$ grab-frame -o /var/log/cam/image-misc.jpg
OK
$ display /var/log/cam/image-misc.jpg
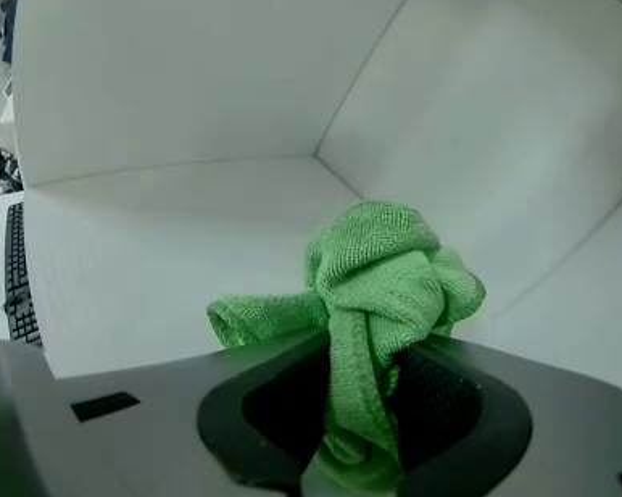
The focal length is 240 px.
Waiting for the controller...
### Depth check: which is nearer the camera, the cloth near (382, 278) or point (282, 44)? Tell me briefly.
Should be the cloth near (382, 278).

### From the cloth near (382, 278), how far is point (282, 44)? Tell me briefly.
Estimated: 15.9 cm.

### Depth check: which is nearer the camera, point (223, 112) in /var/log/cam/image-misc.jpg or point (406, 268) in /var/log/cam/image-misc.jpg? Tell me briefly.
Going with point (406, 268) in /var/log/cam/image-misc.jpg.

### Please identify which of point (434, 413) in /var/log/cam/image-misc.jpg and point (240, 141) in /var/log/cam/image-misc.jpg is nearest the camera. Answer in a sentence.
Point (434, 413) in /var/log/cam/image-misc.jpg is closest.

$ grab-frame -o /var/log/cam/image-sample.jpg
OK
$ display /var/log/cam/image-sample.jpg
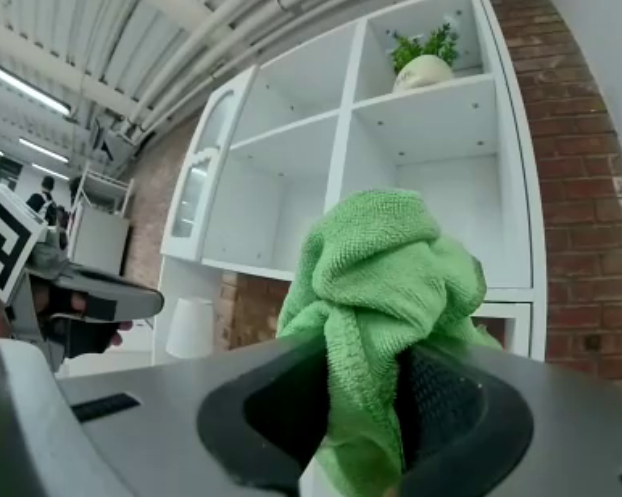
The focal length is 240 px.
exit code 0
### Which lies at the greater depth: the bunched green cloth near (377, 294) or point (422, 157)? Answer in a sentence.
Point (422, 157), it's more distant.

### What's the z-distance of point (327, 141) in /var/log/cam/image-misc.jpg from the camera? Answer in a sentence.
Its depth is about 23.7 cm.

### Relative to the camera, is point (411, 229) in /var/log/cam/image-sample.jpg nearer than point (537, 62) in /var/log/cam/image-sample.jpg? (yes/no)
Yes.

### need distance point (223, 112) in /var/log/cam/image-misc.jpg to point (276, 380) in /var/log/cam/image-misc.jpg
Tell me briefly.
Somewhere around 15.9 cm.

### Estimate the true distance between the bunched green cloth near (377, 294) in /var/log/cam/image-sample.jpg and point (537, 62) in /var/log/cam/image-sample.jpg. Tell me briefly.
~89.7 cm

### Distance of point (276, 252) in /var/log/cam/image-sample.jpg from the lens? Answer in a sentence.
That's 82.1 cm.

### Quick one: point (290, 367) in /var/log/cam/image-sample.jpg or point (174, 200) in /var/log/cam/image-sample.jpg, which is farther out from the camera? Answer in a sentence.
It would be point (174, 200) in /var/log/cam/image-sample.jpg.

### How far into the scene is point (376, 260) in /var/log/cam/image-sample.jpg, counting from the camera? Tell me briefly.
Somewhere near 9.3 cm.

